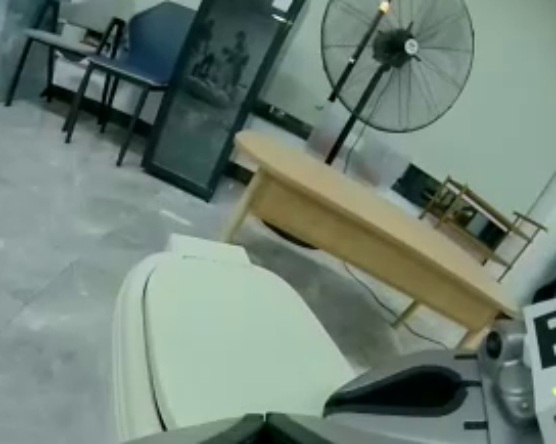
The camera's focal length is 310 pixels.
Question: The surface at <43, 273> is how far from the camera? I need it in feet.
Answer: 2

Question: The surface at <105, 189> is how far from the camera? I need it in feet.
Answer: 4

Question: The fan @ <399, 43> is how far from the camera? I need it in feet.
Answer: 4

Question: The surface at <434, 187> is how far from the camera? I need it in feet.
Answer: 7

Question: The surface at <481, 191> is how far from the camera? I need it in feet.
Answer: 7

